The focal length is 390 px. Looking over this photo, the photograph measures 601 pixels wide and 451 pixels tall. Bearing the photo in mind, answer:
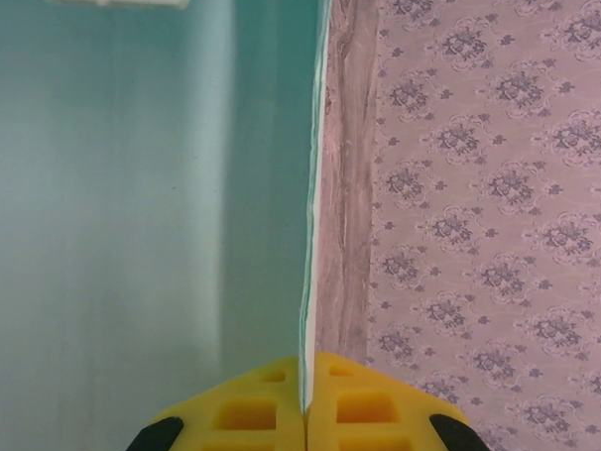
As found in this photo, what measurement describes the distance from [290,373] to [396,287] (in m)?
0.492

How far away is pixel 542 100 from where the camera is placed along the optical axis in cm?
45.0

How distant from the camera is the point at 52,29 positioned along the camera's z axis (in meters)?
0.126

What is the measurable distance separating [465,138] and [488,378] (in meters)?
0.318

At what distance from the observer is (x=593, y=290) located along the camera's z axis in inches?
17.75

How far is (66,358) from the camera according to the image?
0.456ft

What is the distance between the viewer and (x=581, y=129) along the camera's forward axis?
43.7 centimetres

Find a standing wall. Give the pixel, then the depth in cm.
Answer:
(305, 385), 7.0 cm

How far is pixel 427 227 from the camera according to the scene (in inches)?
20.52

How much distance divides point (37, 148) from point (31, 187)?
0.043ft

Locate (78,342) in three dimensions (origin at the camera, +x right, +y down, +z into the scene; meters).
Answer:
(-0.082, 0.044, 0.143)

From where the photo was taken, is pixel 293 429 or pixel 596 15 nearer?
pixel 293 429

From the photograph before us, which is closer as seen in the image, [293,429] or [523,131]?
[293,429]

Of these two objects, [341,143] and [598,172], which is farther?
[598,172]

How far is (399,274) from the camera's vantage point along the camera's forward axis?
1.787 ft

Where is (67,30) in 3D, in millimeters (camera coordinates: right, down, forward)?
(-79, -66, 130)

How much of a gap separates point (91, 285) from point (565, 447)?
593 mm

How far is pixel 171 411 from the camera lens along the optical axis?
0.218 feet
